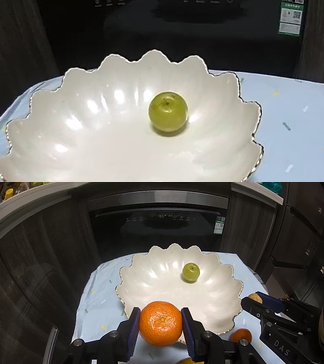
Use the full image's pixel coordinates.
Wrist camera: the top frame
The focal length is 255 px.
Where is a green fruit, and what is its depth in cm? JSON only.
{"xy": [167, 112], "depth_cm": 29.2}
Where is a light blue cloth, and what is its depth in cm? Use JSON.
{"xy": [302, 162], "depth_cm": 26.4}
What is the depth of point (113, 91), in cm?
35.6
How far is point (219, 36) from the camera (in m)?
0.472
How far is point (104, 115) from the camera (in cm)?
34.9
